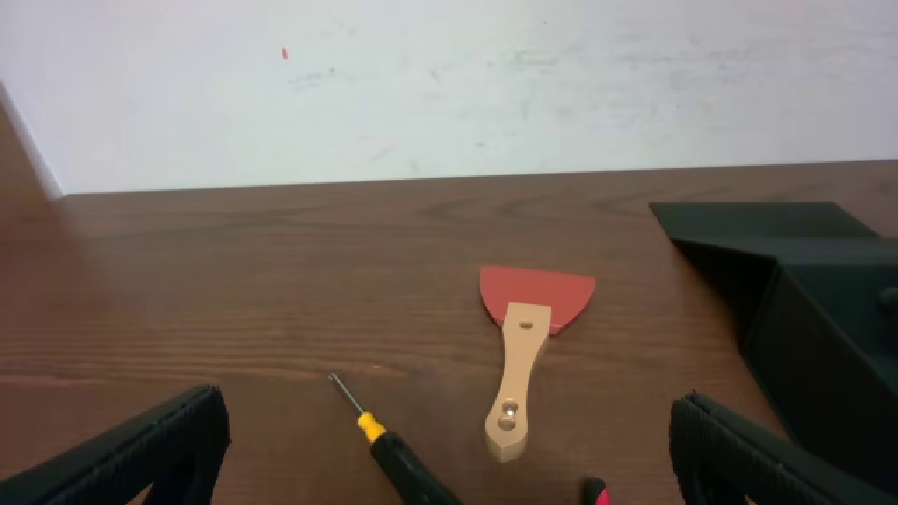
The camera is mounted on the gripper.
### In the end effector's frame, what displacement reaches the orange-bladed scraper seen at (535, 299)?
66mm right / 120mm down / 240mm forward

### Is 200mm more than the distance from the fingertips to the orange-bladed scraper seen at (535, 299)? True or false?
false

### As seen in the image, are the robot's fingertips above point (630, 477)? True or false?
true

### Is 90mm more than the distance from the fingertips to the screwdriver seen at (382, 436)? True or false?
false

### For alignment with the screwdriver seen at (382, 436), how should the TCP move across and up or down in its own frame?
40mm left / 140mm down

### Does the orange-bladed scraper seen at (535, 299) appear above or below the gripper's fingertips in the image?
above

